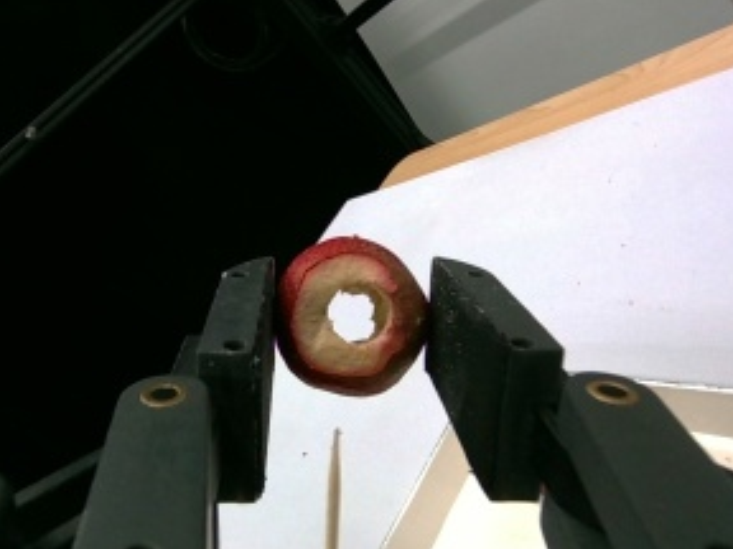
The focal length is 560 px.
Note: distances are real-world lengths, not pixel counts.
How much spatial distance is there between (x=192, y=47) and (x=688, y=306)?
4.156 feet

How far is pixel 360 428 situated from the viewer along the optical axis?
32.7cm

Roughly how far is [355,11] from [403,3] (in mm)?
365

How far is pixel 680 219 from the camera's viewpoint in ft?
0.909

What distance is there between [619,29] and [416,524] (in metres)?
1.465

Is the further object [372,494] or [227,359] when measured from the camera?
[372,494]

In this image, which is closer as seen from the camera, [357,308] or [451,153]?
[357,308]

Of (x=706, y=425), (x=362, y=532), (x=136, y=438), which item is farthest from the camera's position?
(x=362, y=532)

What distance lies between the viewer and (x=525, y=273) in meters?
0.326

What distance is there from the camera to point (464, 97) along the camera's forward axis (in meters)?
1.703

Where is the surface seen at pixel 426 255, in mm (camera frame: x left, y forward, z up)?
(-43, 422, 14)

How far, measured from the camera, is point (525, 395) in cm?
7.4

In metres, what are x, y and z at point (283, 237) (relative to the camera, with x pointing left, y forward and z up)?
(0.215, 1.410, 0.095)

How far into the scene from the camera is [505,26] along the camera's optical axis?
4.925ft

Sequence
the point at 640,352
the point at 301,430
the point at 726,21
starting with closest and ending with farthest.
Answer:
the point at 640,352
the point at 301,430
the point at 726,21

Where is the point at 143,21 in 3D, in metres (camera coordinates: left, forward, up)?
(0.498, 1.180, 0.568)

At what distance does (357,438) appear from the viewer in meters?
0.322

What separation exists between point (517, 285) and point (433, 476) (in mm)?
127

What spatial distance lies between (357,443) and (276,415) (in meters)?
0.107

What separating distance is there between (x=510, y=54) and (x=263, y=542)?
151.4 cm

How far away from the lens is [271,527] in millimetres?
315

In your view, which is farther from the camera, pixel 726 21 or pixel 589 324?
pixel 726 21

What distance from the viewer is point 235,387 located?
7.0cm
